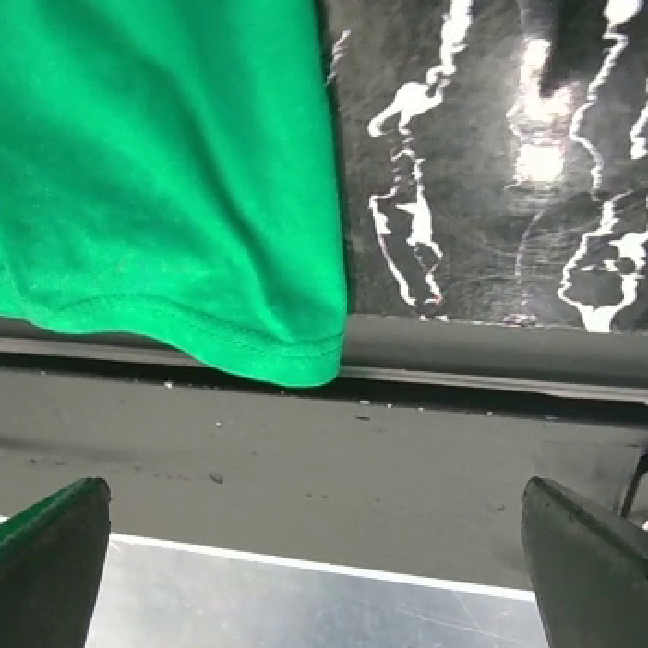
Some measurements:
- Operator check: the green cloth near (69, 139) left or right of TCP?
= left
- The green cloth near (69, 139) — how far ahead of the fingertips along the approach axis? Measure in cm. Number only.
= 11.7
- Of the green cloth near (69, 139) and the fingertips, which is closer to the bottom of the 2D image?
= the fingertips
